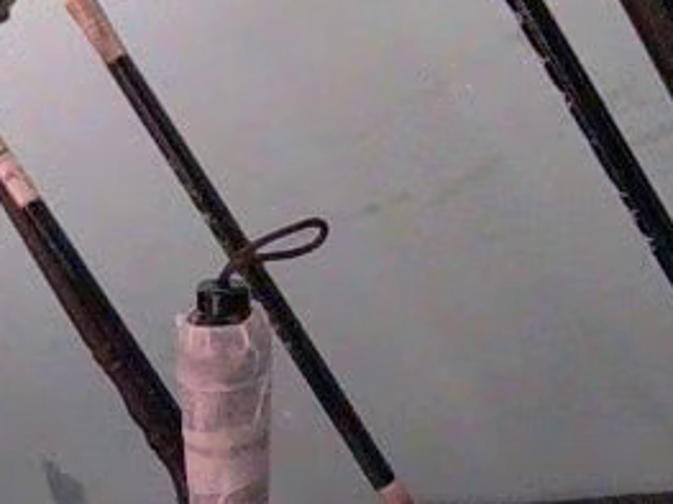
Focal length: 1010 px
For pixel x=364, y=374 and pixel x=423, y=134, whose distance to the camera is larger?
Pixel x=364, y=374, I'd say.
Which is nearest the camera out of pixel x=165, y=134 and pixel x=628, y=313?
Pretty sure it's pixel x=165, y=134.
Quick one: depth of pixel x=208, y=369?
About 13.8 centimeters from the camera.
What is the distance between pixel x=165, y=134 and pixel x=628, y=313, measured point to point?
25.2 centimeters or so.
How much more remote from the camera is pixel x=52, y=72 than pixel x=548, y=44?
My estimate is 37.5 centimeters.
